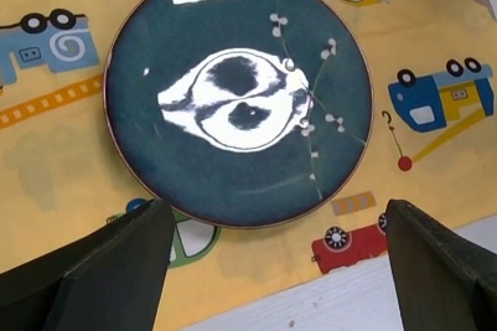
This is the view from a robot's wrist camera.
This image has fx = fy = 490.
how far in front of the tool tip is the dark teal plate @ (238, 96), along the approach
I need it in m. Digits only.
0.210

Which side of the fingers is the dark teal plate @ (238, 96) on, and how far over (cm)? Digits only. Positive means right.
-4.0

